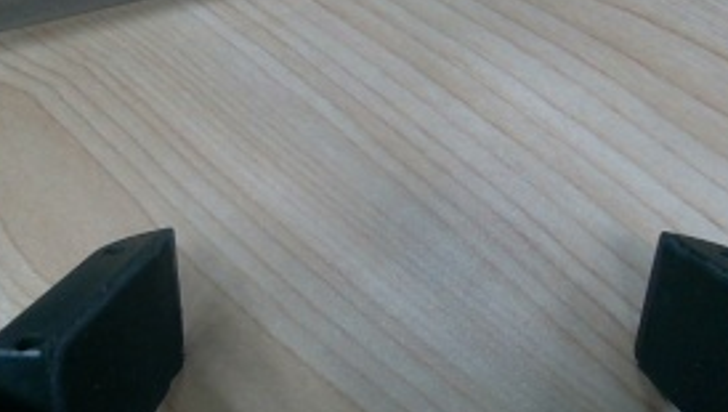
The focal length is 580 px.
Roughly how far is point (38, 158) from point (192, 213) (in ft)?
0.12

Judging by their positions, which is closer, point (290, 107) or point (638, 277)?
point (638, 277)

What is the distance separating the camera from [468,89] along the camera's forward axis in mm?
131

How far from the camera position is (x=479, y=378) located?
0.320ft

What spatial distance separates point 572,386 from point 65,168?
0.352 ft

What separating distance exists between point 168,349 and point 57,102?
0.240 ft

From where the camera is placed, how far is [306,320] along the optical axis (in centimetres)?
10.2

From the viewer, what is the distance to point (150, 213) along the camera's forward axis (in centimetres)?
11.4

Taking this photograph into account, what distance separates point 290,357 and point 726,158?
98 mm

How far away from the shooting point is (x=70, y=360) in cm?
5.9

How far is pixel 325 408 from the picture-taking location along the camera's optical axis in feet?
0.31

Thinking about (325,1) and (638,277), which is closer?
(638,277)

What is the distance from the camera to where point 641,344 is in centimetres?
9.9

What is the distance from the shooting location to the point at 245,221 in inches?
4.44

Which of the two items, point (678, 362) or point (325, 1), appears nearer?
point (678, 362)

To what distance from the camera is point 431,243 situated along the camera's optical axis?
0.11 meters

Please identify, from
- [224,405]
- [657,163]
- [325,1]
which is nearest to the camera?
[224,405]

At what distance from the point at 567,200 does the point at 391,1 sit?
0.07 meters

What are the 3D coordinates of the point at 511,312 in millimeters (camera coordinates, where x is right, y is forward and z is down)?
(27, 104, 19)

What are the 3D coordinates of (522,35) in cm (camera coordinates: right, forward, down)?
(3.7, 14.0, -4.0)

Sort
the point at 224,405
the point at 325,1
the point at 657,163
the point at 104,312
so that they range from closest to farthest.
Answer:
the point at 104,312, the point at 224,405, the point at 657,163, the point at 325,1

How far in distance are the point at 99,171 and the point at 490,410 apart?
0.294 feet

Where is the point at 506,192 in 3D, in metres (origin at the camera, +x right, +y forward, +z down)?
(0.028, 0.117, -0.003)
